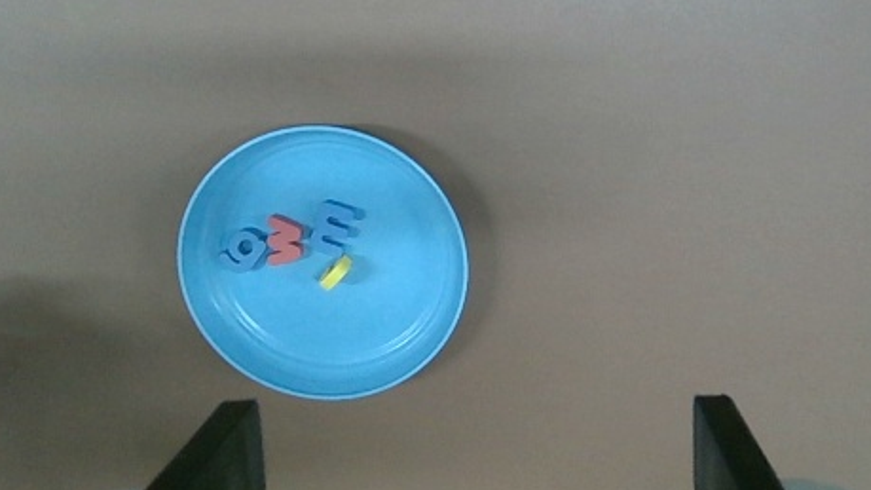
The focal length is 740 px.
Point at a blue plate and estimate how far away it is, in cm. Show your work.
Pixel: (302, 204)
Edge pixels: (179, 262), (465, 262)
Size in the image = 465 - 179 = 286 px
Actual size ≈ 19.5 cm
Distance from the camera = focal length * actual size / size in the image = 740 * 19.5 / 286 = 50.5 cm
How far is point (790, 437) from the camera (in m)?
0.551
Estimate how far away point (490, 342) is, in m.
0.536
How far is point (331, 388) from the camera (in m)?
0.524
